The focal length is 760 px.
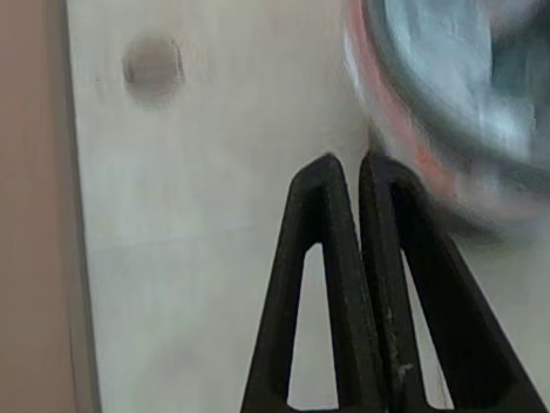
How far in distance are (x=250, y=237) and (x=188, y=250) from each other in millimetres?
58

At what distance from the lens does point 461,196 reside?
45.9cm

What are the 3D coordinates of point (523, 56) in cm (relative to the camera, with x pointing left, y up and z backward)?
(-19.5, 11.8, -59.7)

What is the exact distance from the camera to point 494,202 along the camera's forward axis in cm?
44.7

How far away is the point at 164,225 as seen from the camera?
70.3 centimetres

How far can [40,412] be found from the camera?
0.53m

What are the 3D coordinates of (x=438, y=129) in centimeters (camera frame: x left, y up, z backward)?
(-9.2, 4.3, -42.9)

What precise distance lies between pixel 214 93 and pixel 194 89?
0.02 m

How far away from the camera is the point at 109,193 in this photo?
71.4 centimetres

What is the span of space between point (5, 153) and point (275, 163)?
25.8 centimetres

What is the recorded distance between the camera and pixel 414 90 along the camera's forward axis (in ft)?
1.43

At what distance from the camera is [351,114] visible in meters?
0.72

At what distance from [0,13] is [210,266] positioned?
275 millimetres

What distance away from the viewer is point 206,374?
66.8cm

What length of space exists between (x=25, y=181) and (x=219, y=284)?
0.20 m

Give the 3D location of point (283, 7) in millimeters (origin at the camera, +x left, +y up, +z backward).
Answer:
(-7, 196, -751)

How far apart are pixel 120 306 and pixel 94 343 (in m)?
0.04

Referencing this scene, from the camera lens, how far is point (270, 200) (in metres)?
0.71
